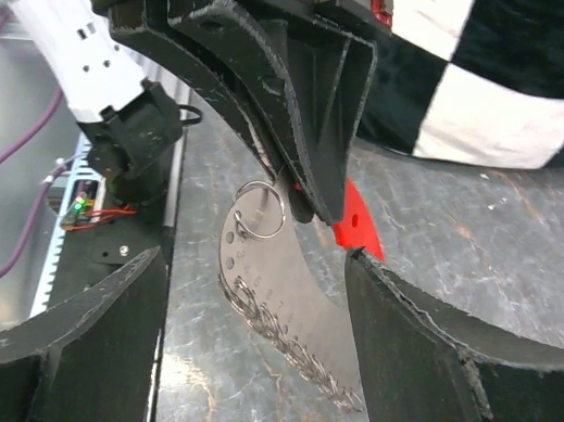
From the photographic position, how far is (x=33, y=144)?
55.6cm

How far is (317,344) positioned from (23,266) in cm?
38.5

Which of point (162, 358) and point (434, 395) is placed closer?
point (434, 395)

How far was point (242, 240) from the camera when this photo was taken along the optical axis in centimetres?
17.4

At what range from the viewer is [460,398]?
67 mm

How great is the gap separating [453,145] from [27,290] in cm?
50.2

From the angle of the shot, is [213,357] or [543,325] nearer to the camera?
[213,357]

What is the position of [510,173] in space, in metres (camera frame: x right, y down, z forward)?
(0.293, -0.049, 0.617)

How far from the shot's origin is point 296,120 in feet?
0.566

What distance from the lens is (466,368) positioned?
0.065m

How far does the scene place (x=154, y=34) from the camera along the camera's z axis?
14.4cm

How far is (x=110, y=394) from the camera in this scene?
0.304 feet

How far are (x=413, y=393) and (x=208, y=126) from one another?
21.64 inches

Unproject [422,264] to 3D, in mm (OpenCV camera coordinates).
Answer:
(155, 59, 530)

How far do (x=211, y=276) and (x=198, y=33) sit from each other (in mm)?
379

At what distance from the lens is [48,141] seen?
0.561 meters

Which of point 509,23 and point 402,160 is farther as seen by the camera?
point 402,160

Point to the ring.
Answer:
[262,209]
